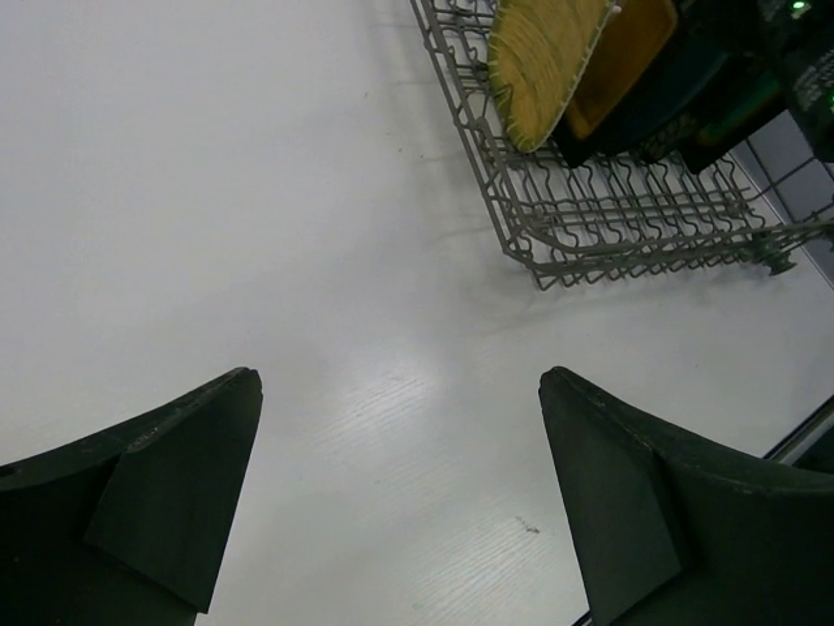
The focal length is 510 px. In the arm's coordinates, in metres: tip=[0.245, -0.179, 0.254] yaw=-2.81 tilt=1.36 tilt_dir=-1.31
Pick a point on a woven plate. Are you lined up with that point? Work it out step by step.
Woven plate: pixel (542, 39)
Spot straight below the gripper: (314, 490)
Gap right in the picture ≈ 0.162 m
Gap up in the picture ≈ 0.384 m
Picture right, in the arm's axes = (cos(yaw), sin(yaw)) = (cos(-2.81), sin(-2.81)) = (-0.946, -0.326)
Picture up, in the arm's axes = (-sin(yaw), cos(yaw)) = (0.326, -0.946)
Move = gap right × picture right + gap up × picture up = 0.162 × (-0.946, -0.326) + 0.384 × (0.326, -0.946) = (-0.028, -0.416) m
Target = tip + move = (0.245, -0.179) + (-0.028, -0.416) = (0.217, -0.595) m
Distance to move = √((-0.028)² + (-0.416)²) = 0.417 m
Lined up (within 0.02 m)? 0.417 ≥ 0.02, so no
